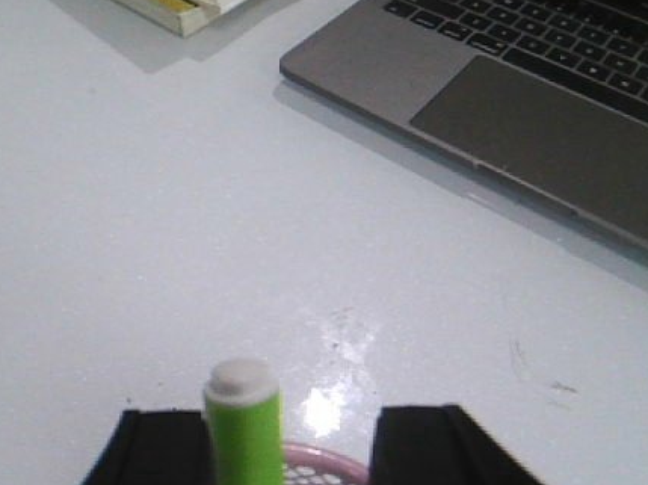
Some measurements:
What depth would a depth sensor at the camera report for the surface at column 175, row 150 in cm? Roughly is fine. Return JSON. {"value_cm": 37}
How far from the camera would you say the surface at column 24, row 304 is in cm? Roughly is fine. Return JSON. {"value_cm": 30}
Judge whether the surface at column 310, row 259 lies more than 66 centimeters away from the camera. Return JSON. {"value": false}
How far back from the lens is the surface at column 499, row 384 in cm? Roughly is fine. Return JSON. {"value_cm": 30}
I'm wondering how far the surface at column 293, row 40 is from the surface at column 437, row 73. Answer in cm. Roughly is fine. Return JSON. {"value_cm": 9}
